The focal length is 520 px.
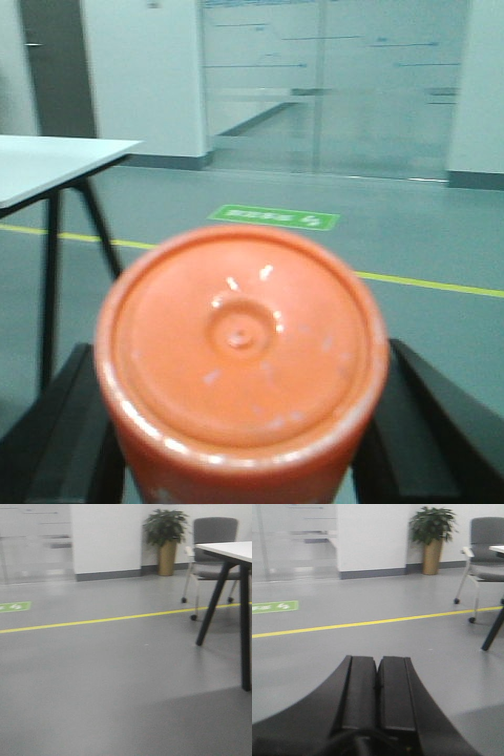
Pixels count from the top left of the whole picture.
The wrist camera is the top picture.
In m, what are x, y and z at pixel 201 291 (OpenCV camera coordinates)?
(-0.009, 0.007, 0.089)

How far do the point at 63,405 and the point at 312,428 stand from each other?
4.3cm

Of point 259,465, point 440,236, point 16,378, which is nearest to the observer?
point 259,465

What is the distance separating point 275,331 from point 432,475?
3.1cm

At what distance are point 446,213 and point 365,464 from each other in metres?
3.102

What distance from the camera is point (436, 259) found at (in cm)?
241.7

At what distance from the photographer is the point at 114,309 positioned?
3.45 inches

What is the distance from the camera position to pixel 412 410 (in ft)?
0.298

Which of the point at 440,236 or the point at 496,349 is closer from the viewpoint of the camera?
the point at 496,349

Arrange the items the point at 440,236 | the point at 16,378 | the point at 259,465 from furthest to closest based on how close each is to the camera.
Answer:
the point at 440,236 → the point at 16,378 → the point at 259,465

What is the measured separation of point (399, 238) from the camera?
2.665 m

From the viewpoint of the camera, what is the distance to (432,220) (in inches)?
113.81

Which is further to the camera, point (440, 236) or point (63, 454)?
point (440, 236)

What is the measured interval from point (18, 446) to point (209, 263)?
4.2 cm

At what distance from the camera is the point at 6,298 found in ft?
7.575

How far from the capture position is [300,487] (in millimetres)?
73

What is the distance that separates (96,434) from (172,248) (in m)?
0.034

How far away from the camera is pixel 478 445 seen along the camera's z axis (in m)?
0.074

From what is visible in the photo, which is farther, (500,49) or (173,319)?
(500,49)

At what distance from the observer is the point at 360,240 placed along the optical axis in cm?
265.9

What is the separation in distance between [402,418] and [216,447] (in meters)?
0.035

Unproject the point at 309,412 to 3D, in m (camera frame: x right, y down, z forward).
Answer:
(0.008, 0.022, 0.074)

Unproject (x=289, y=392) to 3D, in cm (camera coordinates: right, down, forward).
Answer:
(0.5, 2.0, 7.6)
